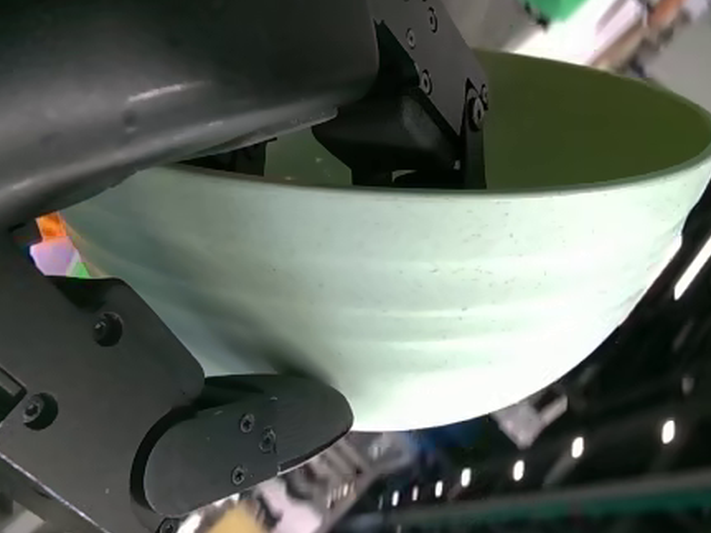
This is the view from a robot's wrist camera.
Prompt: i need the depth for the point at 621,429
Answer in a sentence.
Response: The point at 621,429 sits 567.5 cm from the camera.

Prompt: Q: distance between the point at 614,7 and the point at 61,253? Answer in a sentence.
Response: The actual distance between the point at 614,7 and the point at 61,253 is close to 116.9 cm.

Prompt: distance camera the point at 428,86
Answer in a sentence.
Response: From the viewpoint of this photo, the point at 428,86 is 10.2 cm away.

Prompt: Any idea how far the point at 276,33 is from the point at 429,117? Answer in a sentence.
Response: Taking depth into account, the point at 276,33 and the point at 429,117 are 4.3 cm apart.

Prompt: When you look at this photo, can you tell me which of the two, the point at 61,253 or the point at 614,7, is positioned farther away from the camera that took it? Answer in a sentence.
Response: Of the point at 61,253 and the point at 614,7, the one sitting further away is the point at 614,7.

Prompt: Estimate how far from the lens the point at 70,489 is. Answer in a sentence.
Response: Relative to the camera, the point at 70,489 sits at a depth of 7.0 cm.

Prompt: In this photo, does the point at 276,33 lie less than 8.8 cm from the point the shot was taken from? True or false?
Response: True.

